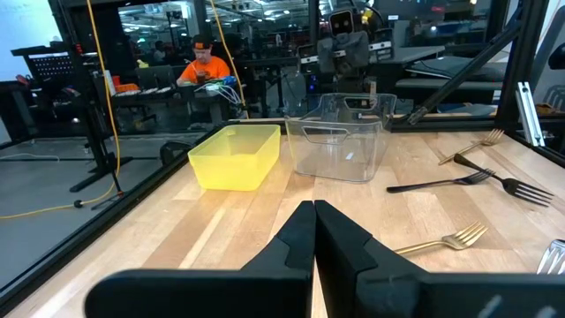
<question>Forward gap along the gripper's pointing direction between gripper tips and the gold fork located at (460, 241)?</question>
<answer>That'd be 18.7 centimetres.</answer>
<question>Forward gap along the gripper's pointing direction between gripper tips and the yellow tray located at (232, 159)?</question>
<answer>That'd be 34.3 centimetres.</answer>
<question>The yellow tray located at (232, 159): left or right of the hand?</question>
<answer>It's left for the yellow tray located at (232, 159).</answer>
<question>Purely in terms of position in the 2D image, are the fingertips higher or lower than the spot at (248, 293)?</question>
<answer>The fingertips are higher in the 2D image.</answer>
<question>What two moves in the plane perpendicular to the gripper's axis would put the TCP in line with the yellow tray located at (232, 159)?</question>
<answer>The gripper should go 9.6 centimetres left and 10.0 centimetres down.</answer>
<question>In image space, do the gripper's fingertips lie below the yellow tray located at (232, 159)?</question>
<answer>Yes.</answer>
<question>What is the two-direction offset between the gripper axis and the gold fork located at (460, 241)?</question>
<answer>Aligning the claw with the gold fork located at (460, 241) in the gripper frame takes 19.6 centimetres right and 14.7 centimetres down.</answer>
